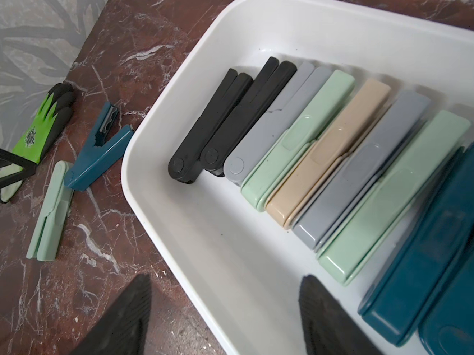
The gap from the gripper tips to the white plastic storage box near (238, 264) is around 158 mm.
